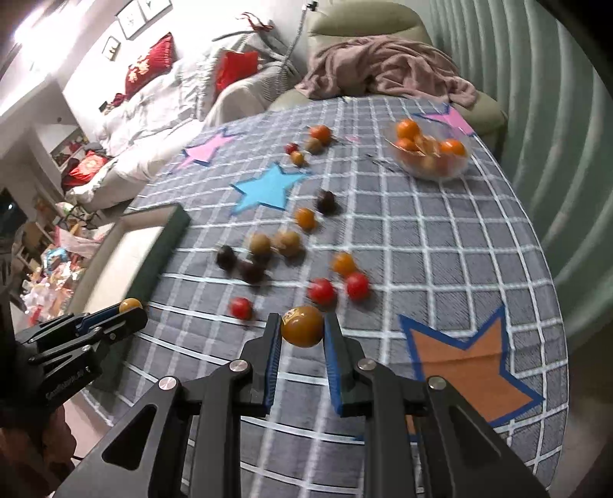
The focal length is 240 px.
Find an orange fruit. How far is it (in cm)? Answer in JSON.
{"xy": [407, 128], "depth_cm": 26.3}
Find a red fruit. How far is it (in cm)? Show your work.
Pixel: (322, 293)
Edge pixels: (310, 285), (335, 297)
Size in the image = √((335 - 310)² + (297 - 285)²) = 28 px
Physical size ≈ 2.3 cm
Distance = focal length × physical size / size in the image = 240 × 2.3 / 28 = 19.7 cm
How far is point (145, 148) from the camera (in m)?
1.227
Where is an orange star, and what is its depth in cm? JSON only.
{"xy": [473, 364], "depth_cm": 13.3}
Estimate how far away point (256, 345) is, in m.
0.089
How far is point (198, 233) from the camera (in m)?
0.306
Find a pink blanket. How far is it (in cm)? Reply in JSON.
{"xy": [341, 69], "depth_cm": 66.6}
